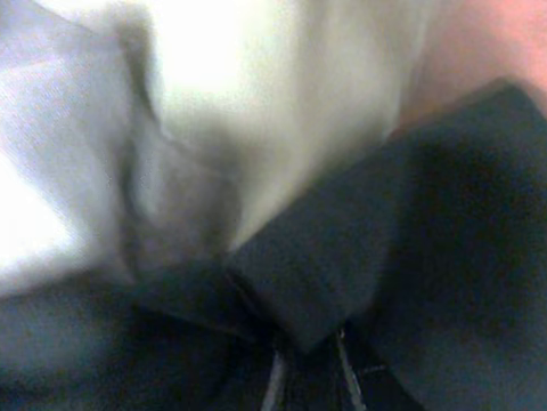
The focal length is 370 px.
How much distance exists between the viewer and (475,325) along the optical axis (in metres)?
0.11

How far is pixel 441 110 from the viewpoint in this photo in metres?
0.12

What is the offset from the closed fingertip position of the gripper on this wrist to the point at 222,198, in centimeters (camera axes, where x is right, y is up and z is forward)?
(-2.5, 3.6, 2.6)

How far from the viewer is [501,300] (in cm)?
11.3

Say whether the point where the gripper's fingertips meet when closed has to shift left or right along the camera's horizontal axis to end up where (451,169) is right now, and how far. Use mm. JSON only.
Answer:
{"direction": "right", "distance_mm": 48}

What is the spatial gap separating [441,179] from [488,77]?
0.121ft

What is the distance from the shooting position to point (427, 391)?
112 mm

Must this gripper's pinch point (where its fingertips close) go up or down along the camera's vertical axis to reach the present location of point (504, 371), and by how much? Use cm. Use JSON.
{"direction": "down", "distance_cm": 2.0}

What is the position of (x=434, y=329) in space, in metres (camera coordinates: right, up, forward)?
(0.052, -0.040, 0.114)

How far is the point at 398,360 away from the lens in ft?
0.37

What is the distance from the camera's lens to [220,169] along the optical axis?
0.12 metres

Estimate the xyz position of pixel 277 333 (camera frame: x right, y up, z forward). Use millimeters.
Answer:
(1, -30, 88)

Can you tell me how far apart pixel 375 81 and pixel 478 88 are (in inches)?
1.34

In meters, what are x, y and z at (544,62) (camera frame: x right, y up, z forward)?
(0.088, 0.047, 0.111)

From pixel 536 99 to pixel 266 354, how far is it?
115 millimetres

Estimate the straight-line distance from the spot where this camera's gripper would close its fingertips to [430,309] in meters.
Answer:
0.05

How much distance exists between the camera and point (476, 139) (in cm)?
11.2

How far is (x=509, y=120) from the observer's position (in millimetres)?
112

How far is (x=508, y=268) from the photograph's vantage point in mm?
113

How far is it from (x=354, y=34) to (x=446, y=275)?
0.270 feet

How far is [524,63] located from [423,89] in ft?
0.11

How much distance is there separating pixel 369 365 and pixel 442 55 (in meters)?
0.10
